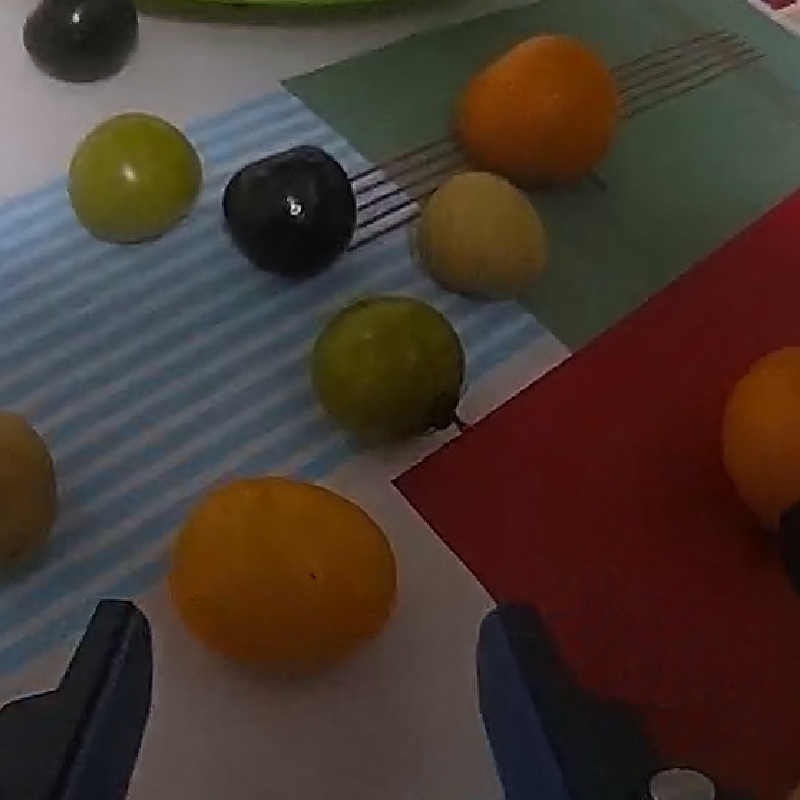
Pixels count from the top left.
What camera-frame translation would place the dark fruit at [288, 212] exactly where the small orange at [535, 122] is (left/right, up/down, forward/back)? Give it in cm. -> Right: 5.7 centimetres, then up: 2.6 centimetres, then forward: 1.7 centimetres.
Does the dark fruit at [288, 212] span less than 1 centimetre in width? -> No.
